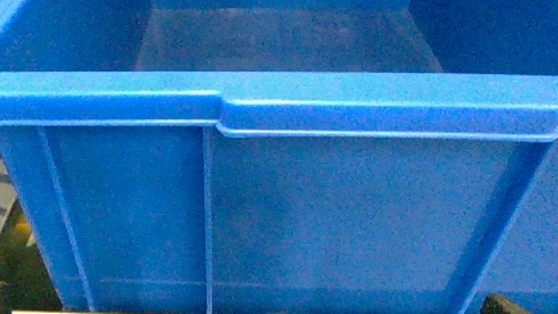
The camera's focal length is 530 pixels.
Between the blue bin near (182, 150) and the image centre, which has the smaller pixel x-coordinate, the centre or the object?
the object

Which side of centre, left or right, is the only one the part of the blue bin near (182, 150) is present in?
left

